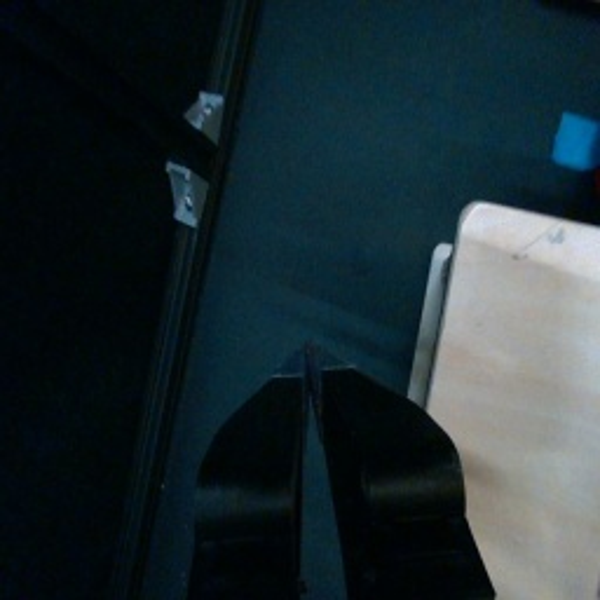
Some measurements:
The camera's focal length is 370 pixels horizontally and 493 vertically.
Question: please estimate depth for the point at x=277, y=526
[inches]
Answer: ~2.7 inches

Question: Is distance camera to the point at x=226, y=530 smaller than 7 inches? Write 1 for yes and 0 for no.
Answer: 1

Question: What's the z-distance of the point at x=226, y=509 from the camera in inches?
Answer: ~2.7 inches

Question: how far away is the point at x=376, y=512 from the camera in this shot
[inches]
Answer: ~2.8 inches

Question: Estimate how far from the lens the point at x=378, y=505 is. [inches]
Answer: ~2.8 inches

